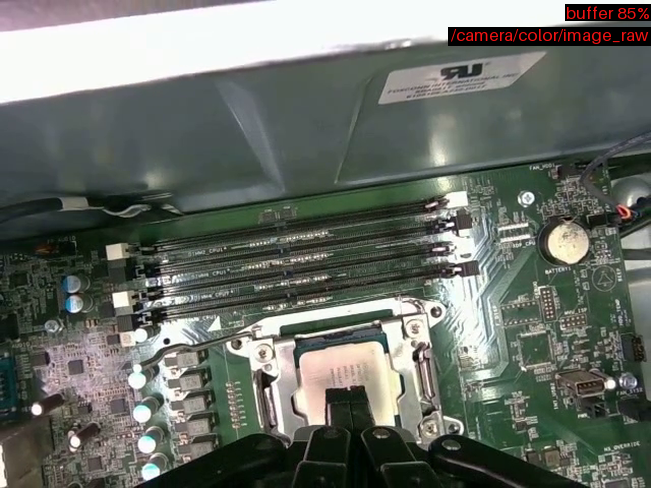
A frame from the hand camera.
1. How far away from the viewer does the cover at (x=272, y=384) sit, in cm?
18
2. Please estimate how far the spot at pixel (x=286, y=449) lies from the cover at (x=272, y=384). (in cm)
8
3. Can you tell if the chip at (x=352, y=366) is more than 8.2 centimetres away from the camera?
Yes.
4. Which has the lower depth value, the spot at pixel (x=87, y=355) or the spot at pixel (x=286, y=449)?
spot at pixel (x=286, y=449)
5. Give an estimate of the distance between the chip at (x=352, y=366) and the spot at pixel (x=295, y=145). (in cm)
11
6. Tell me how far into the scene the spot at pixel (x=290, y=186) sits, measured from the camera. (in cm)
16
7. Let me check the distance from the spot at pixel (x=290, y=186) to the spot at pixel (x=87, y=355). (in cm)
12
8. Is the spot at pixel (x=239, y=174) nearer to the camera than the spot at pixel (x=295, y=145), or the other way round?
spot at pixel (x=295, y=145)
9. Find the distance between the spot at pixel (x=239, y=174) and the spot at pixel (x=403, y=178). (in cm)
8
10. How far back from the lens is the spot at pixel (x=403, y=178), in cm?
18
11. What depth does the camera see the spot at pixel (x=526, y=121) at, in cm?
12
